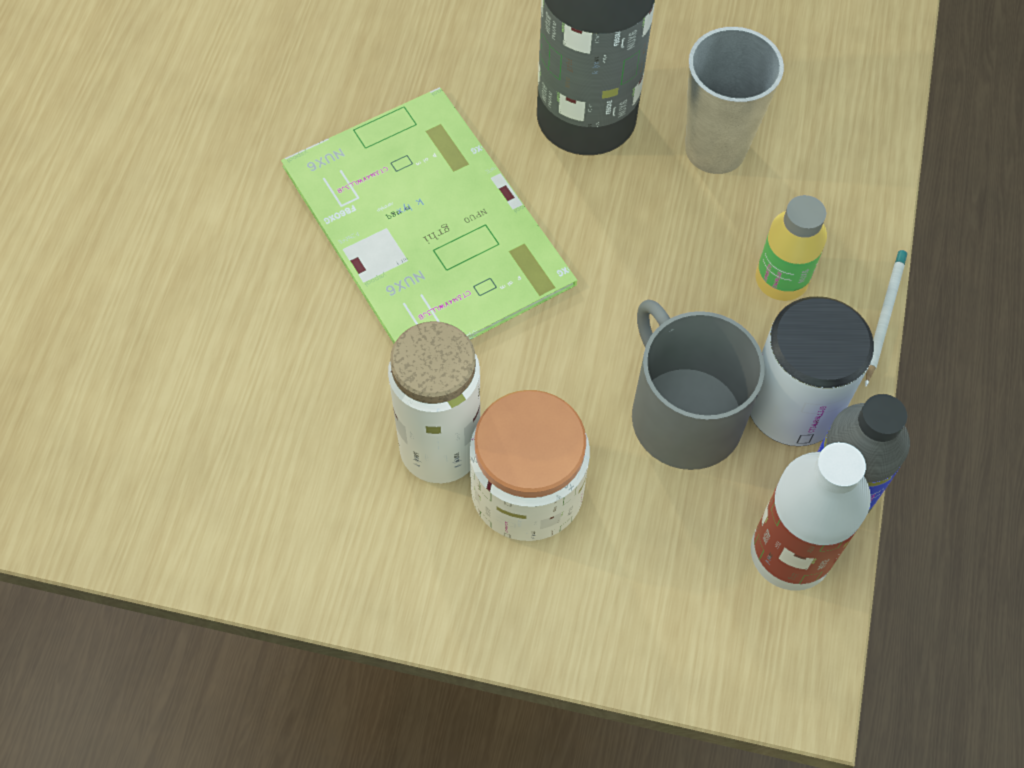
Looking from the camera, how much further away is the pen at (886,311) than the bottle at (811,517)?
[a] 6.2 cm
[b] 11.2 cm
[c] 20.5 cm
[c]
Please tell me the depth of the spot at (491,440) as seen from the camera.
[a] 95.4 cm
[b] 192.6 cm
[a]
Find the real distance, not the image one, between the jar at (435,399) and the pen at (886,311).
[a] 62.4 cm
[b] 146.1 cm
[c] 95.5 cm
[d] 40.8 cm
[d]
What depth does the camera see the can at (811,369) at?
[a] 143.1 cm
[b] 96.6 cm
[b]
